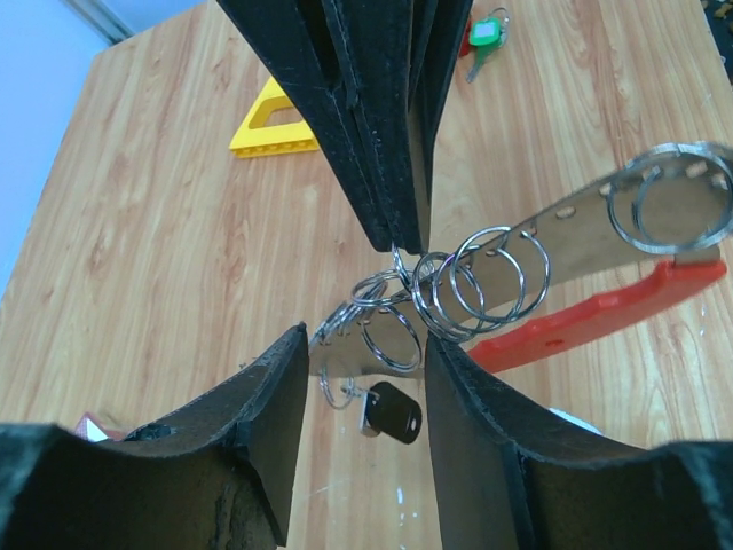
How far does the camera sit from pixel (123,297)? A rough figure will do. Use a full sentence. From the lens, pixel (123,297) is about 47 centimetres away.
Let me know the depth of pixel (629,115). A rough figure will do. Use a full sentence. Pixel (629,115) sits 31 centimetres from the camera.
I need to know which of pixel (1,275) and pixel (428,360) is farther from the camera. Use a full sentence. Of pixel (1,275) and pixel (428,360), the more distant from the viewpoint is pixel (1,275).
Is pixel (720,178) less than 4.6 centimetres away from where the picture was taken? No
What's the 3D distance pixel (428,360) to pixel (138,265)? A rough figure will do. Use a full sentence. The straight-line distance between pixel (428,360) and pixel (138,265) is 42 centimetres.
